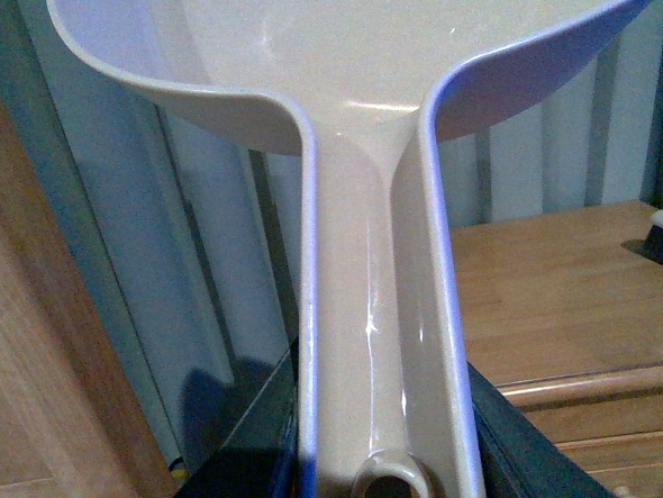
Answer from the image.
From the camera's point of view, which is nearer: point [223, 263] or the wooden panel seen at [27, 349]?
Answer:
wooden panel seen at [27, 349]
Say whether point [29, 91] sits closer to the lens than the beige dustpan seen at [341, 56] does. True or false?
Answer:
False
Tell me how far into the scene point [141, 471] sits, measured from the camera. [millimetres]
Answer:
398
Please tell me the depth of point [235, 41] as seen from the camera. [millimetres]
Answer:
193
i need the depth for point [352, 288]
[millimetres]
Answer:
96
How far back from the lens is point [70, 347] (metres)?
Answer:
0.33
